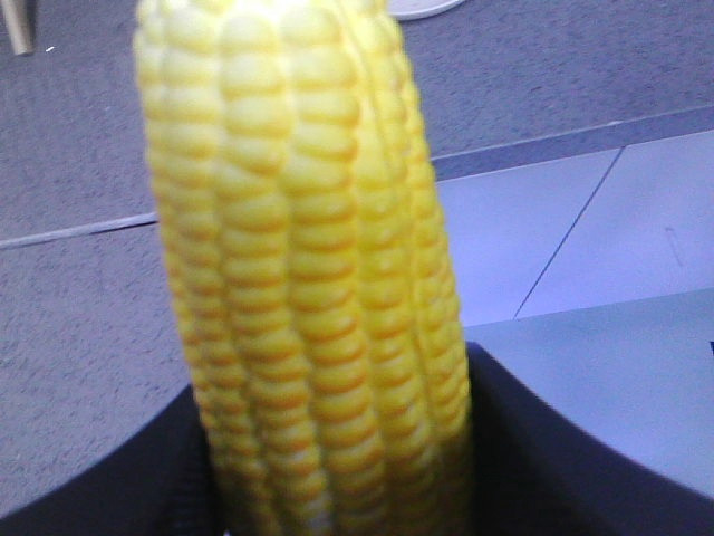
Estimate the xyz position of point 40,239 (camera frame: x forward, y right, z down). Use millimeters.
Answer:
(483, -264, -4)

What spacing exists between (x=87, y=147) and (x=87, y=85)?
7.5cm

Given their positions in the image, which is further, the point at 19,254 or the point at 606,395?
the point at 606,395

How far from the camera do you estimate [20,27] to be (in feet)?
1.853

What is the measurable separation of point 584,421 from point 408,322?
1.172 metres

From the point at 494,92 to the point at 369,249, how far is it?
0.460 metres

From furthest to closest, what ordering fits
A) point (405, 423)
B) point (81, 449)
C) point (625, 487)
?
point (81, 449) > point (405, 423) > point (625, 487)

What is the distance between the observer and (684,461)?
3.423ft

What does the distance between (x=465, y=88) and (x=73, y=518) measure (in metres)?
0.492

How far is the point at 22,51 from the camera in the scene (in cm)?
58.3

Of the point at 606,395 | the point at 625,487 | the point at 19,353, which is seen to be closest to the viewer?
the point at 625,487

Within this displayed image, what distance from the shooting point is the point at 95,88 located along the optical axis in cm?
54.1

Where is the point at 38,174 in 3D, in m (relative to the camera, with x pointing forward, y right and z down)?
(0.513, -0.283, -0.064)

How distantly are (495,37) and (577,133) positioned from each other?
122 mm

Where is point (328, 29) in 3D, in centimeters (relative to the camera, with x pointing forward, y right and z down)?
(7.2, -0.2, -2.8)

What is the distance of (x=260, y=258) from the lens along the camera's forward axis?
7.5 cm

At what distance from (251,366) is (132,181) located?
0.448m

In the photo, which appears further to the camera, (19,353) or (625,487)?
(19,353)

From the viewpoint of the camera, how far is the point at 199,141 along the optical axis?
0.237 ft

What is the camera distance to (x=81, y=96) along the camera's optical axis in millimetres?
541

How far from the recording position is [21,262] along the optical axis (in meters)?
0.477

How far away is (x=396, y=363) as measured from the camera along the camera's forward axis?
0.084 meters

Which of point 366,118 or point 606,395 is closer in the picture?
point 366,118
